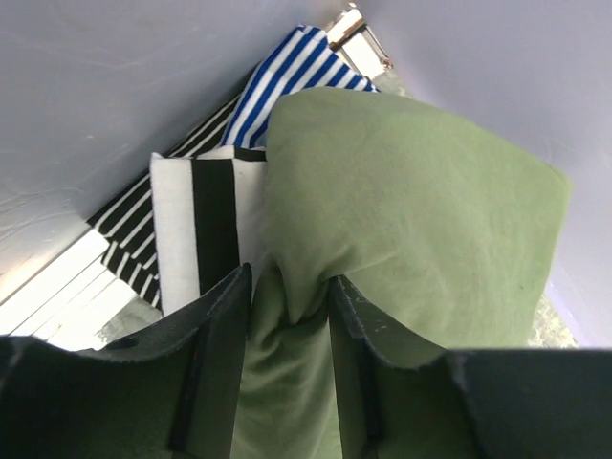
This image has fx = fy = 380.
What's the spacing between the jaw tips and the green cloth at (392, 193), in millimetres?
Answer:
64 millimeters
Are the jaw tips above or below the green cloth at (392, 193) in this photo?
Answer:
below
